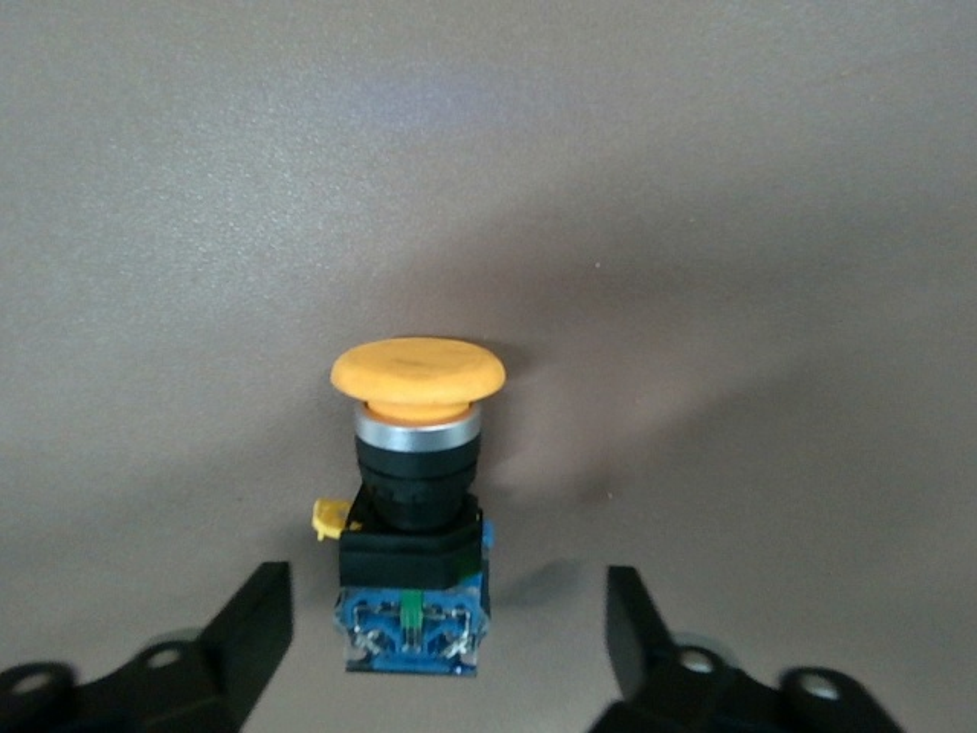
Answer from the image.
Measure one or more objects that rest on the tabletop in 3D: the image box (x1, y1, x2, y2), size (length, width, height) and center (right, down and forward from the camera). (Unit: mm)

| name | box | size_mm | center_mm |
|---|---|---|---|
| yellow push button switch | [331, 337, 505, 426] | [38, 16, 27] | [-16, 3, 138] |

